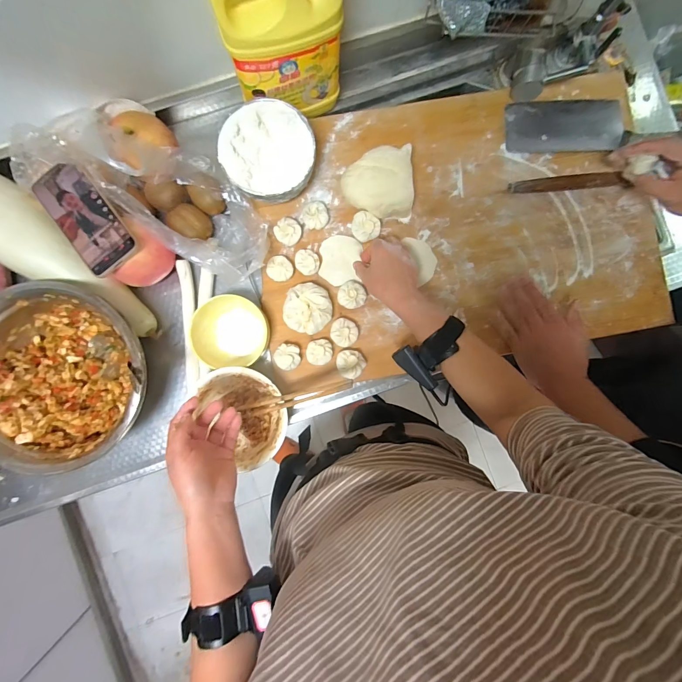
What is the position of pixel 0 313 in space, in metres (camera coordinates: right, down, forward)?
(-0.472, -0.038, 0.468)

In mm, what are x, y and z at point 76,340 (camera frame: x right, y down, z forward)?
(-414, -1, 527)

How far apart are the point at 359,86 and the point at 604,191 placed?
0.45 metres

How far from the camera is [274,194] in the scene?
18.54 inches

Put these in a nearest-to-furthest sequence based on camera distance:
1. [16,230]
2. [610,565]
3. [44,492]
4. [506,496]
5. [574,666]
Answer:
[574,666] < [610,565] < [506,496] < [16,230] < [44,492]

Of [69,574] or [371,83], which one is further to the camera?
[69,574]

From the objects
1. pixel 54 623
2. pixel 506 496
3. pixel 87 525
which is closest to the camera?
pixel 506 496

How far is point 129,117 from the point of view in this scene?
0.49 m

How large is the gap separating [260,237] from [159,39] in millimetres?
386

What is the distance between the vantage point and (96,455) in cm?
45.6

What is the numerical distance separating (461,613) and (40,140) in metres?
0.65

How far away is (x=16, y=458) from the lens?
450 mm

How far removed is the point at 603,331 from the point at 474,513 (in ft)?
1.53

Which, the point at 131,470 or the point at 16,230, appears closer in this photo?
the point at 16,230

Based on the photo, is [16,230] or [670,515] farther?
[16,230]

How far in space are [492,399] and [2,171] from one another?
0.74 meters

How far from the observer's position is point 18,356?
1.683ft

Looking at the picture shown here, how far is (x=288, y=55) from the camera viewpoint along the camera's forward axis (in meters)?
0.42

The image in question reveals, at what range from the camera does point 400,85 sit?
577 mm

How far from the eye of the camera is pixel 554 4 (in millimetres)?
462

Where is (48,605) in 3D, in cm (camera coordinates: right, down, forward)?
(-95.0, 86.0, 109.5)

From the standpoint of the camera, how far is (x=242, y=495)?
4.471 feet

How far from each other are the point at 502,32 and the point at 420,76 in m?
0.14
